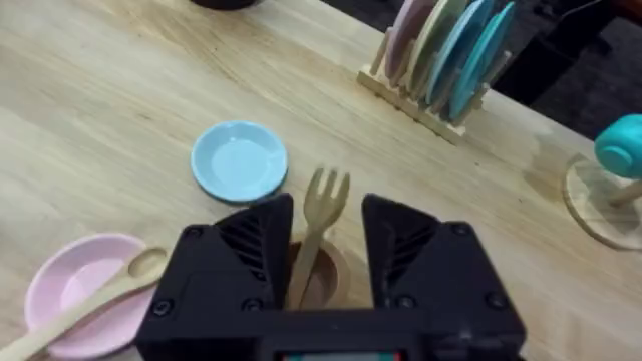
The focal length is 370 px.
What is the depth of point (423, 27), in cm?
31.7
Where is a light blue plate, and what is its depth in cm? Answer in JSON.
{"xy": [239, 154], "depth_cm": 31.7}
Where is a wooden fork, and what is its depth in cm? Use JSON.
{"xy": [324, 206], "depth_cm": 22.3}
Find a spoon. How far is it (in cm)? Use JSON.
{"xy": [138, 274], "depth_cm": 24.3}
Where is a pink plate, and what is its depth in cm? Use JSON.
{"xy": [74, 272], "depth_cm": 24.6}
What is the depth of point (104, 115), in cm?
31.3
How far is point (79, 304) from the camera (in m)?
0.226
